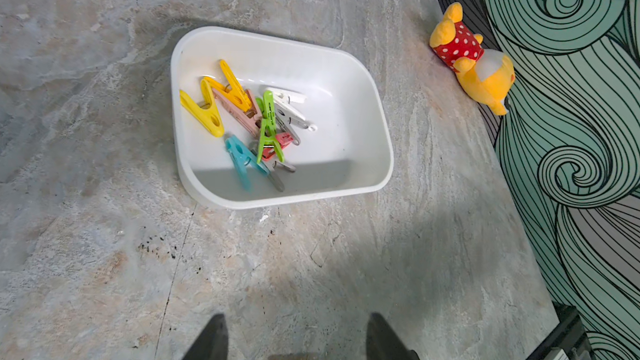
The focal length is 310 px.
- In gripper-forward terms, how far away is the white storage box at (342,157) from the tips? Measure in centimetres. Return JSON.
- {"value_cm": 30.2}
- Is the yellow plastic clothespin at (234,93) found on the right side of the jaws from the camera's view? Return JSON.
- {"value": false}
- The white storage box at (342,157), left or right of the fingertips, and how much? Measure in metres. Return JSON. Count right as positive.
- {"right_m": 0.059}
